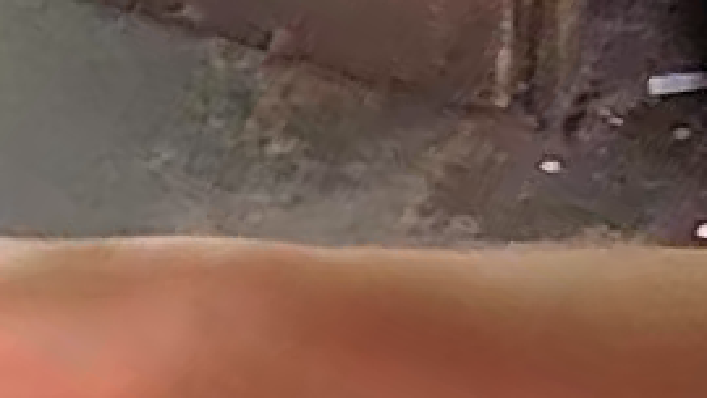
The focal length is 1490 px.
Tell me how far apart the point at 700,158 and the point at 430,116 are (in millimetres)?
345

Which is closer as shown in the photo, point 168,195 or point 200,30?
point 168,195

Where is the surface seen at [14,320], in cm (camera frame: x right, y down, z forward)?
(-7.8, 2.8, 35.1)

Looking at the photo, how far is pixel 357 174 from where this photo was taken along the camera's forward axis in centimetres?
191.7

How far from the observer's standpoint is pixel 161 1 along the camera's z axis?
2.140 m

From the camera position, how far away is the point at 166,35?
85.02 inches

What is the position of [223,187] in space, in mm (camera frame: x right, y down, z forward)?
(-165, -16, 1916)

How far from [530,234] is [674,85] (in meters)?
0.274

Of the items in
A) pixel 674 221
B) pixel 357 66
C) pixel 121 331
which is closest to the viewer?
pixel 121 331

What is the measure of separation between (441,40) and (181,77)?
0.405 m

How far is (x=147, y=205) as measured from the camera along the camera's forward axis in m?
1.932

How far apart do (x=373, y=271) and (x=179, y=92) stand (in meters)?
1.803

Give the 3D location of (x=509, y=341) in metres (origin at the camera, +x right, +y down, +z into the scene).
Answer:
(0.040, 0.037, 0.387)

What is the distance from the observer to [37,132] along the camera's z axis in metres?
2.026

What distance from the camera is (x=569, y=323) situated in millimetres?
387

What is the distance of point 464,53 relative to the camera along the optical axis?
6.592 ft

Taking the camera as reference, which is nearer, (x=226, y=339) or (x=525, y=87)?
(x=226, y=339)

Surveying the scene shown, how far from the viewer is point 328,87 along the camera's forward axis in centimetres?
201.3

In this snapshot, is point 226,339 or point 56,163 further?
point 56,163

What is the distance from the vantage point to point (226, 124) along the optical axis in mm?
2062

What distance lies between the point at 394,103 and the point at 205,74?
35.2 cm

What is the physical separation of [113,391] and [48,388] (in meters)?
0.016

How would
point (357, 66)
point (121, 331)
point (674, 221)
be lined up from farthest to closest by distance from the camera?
point (357, 66) → point (674, 221) → point (121, 331)
